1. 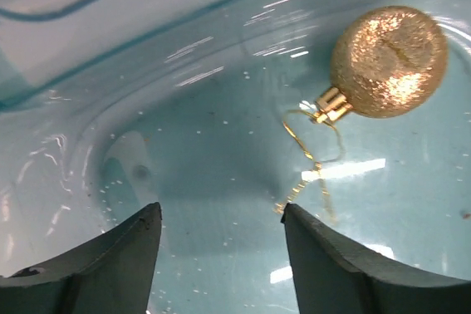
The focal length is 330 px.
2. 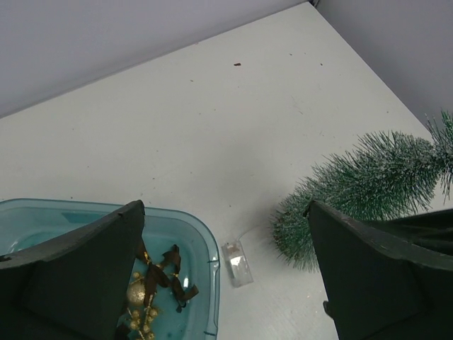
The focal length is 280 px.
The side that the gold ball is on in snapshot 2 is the left.
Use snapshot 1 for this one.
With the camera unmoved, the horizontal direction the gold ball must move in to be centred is left.
